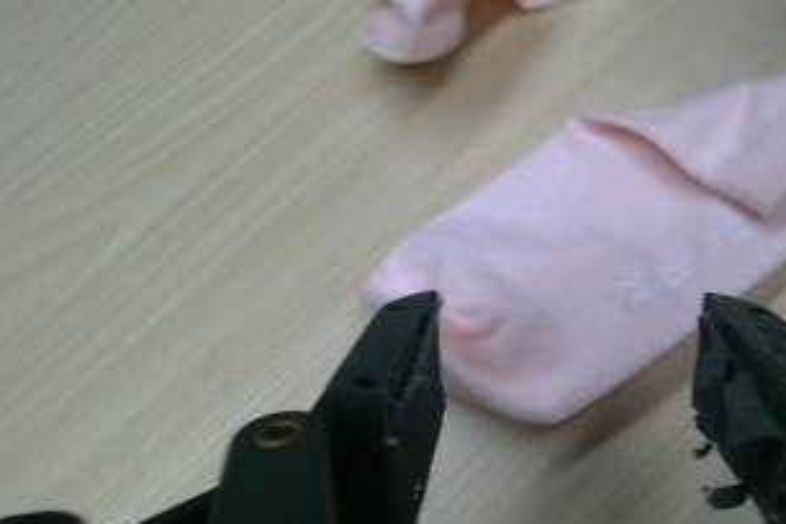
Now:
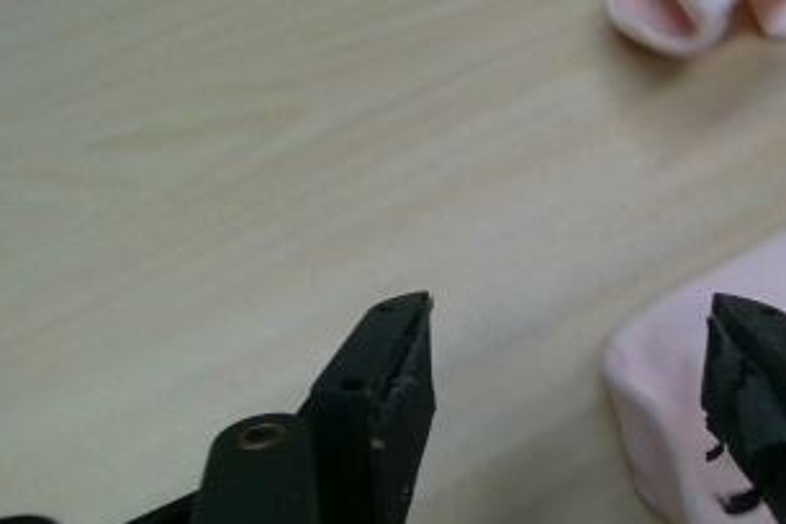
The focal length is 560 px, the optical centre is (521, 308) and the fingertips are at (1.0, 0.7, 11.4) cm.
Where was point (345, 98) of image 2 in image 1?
[153, 200]
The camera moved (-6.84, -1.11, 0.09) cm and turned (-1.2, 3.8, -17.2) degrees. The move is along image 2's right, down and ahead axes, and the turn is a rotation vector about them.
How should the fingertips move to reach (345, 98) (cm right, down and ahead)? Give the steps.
Match in image 1: (153, 200)
Lens distortion: small
Without the rotation = (153, 200) rotated by (1.2, -3.8, 17.2) degrees = (149, 67)
Parallax in x = 149 - 345 = -196 px
Pixels from centre = 149 - 521 = -372 px
Depth = (focal length * move right - pixels from centre * move ahead) / parallax = (560 * (-6.84) - (-372) * 0.09) / (-196) = (-3830.4 - (-33.48)) / (-196) = -3796.92 / (-196) = 19.4 cm
Right of the camera = (x - centre x) * depth / focal length = (345 - 521) * 19.4 / 560 = -6.1 cm
Down from the camera = (y - centre y) * depth / focal length = (98 - 308) * 19.4 / 560 = -7.3 cm
From the fingertips = (right, down, depth) - fingertips = (-6.1, -7.3, 19.4) - (1.0, 0.7, 11.4) = (-7.1, -8.0, 8.0) cm
If I closed now, would that point be between the fingertips? no
